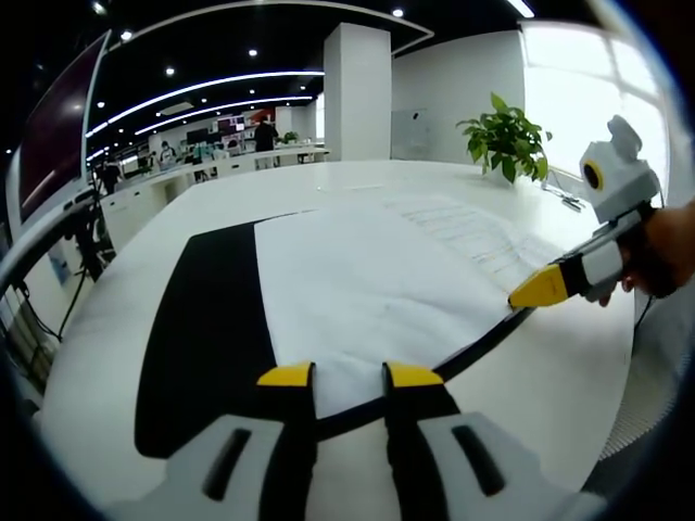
Does the surface at 538,333 or the potted plant seen at 505,141 sit farther from the camera? Tell me briefly.
The potted plant seen at 505,141 is the farther one.
What's the distance to the surface at 255,226 from the camera position? Tell me briefly.
Estimated at 316 millimetres.
Is the surface at 442,360 less than 80 millimetres from the camera? Reply YES or NO.
NO.
Say whether the surface at 289,314 is located less than 100 millimetres from the camera that shot this. Reply YES or NO.
NO.
